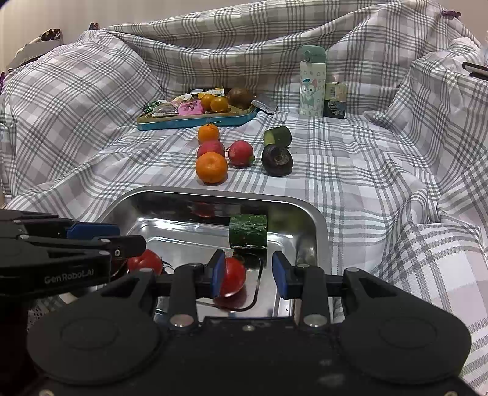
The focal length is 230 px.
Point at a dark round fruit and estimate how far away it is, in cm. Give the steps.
Position in the image: (277, 160)
Edges: (261, 160), (292, 160)
Apparent size = 292 - 261 = 31 px
Real size ~ 4.2 cm
Depth = focal length * real size / apparent size = 230 * 4.2 / 31 = 31.2 cm
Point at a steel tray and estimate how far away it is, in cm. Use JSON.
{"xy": [183, 224], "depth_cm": 26.4}
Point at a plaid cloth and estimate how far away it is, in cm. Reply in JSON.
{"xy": [395, 175], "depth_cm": 25.9}
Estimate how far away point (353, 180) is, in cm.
28.9
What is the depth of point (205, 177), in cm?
28.8
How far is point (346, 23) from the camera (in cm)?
40.3
